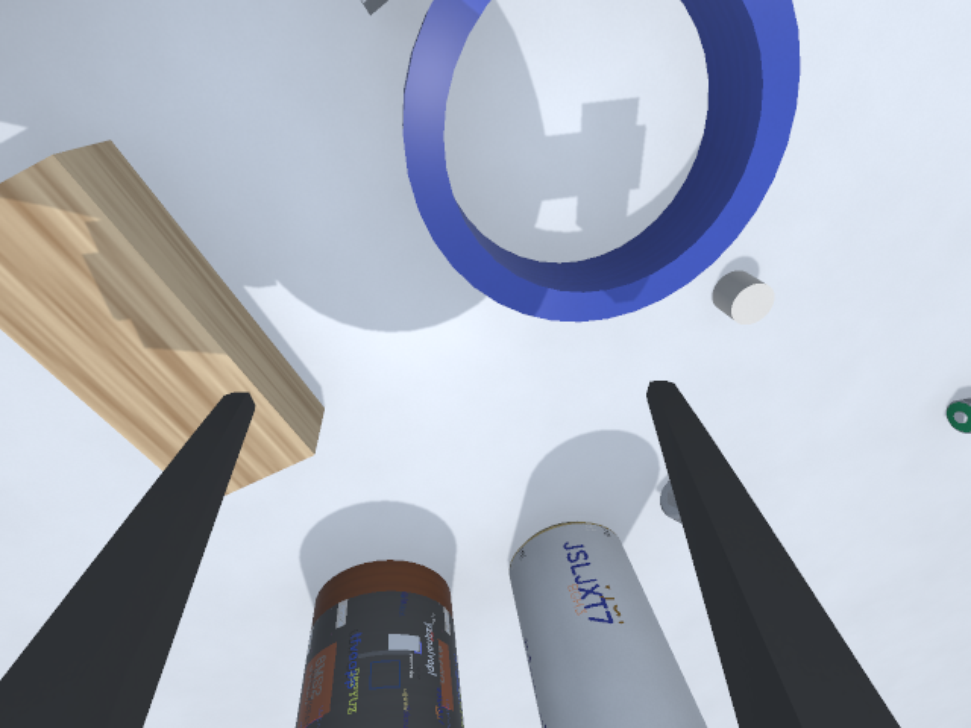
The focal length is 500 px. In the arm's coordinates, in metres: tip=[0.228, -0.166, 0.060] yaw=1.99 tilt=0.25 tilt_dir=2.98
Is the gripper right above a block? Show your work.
Block: pixel (140, 314)
Going straight down, the gripper lands at: (436, 311)
Offset right in the image ~ -0.072 m
Offset up in the image ~ 0.018 m
Image right, in the arm's axes = (cos(yaw), sin(yaw)) = (cos(1.99), sin(1.99)) = (-0.407, 0.913)
Image up, in the arm's axes = (-sin(yaw), cos(yaw)) = (-0.913, -0.407)
Move = offset right * image right + offset up * image up = -0.072 * (-0.407, 0.913) + 0.018 * (-0.913, -0.407) = (0.013, -0.073) m
New position = tip + move = (0.228, -0.166) + (0.013, -0.073) = (0.241, -0.239) m
Length of the move = sqrt(0.013**2 + (-0.073)**2) = 0.074 m
Lined up (within 0.02 m)? 0.074 >= 0.02, so no
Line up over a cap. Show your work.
Cap: pixel (742, 298)
Going straight down, the gripper lands at: (436, 311)
Offset right in the image ~ 0.097 m
Offset up in the image ~ 0.002 m
Image right, in the arm's axes = (cos(yaw), sin(yaw)) = (cos(1.99), sin(1.99)) = (-0.407, 0.913)
Image up, in the arm's axes = (-sin(yaw), cos(yaw)) = (-0.913, -0.407)
Move = offset right * image right + offset up * image up = 0.097 * (-0.407, 0.913) + 0.002 * (-0.913, -0.407) = (-0.041, 0.088) m
New position = tip + move = (0.228, -0.166) + (-0.041, 0.088) = (0.187, -0.078) m
Length of the move = sqrt((-0.041)**2 + 0.088**2) = 0.097 m
Lined up before moving (within 0.02 m)? 0.097 >= 0.02, so no
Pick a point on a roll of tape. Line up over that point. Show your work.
Roll of tape: pixel (698, 210)
Going straight down, the gripper lands at: (436, 311)
Offset right in the image ~ 0.074 m
Offset up in the image ~ 0.032 m
Image right, in the arm's axes = (cos(yaw), sin(yaw)) = (cos(1.99), sin(1.99)) = (-0.407, 0.913)
Image up, in the arm's axes = (-sin(yaw), cos(yaw)) = (-0.913, -0.407)
Move = offset right * image right + offset up * image up = 0.074 * (-0.407, 0.913) + 0.032 * (-0.913, -0.407) = (-0.059, 0.055) m
New position = tip + move = (0.228, -0.166) + (-0.059, 0.055) = (0.169, -0.111) m
Length of the move = sqrt((-0.059)**2 + 0.055**2) = 0.081 m
Lined up before moving (within 0.02 m)? 0.081 >= 0.02, so no
